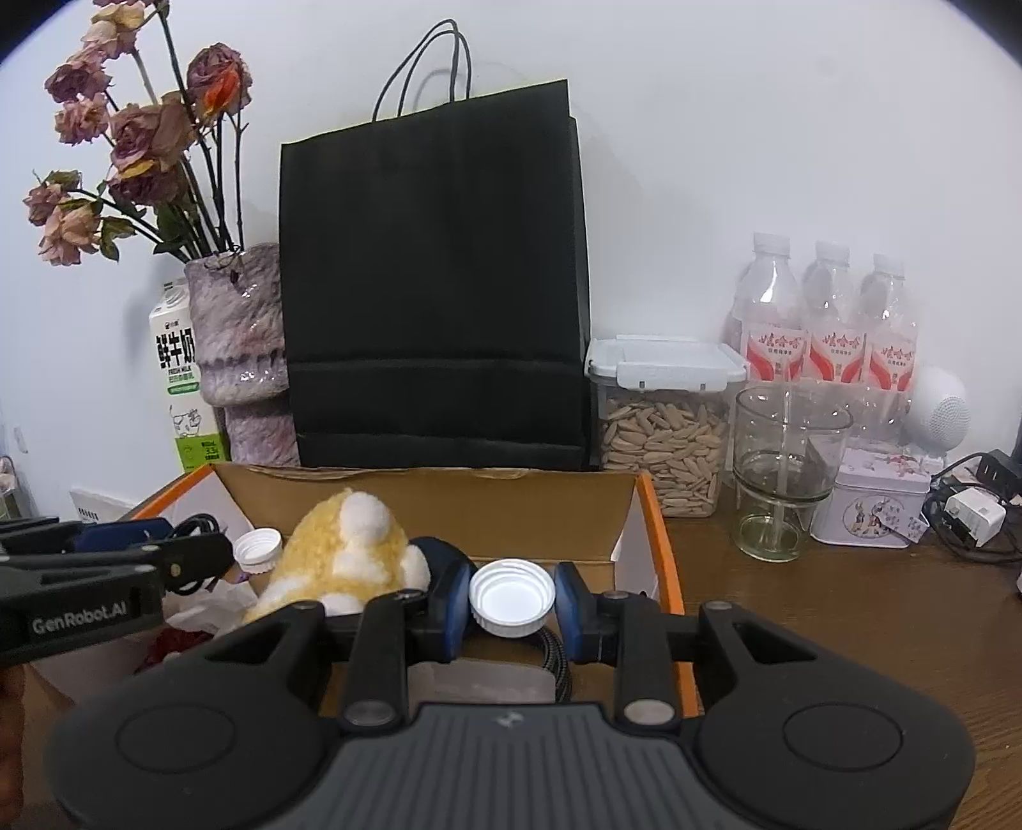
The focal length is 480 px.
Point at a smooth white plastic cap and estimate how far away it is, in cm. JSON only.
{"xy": [509, 592], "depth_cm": 12.3}
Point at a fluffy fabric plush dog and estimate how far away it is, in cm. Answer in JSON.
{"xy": [345, 554], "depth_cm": 15.1}
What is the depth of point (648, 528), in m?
0.240
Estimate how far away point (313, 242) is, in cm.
33.8
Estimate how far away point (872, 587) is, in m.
0.260
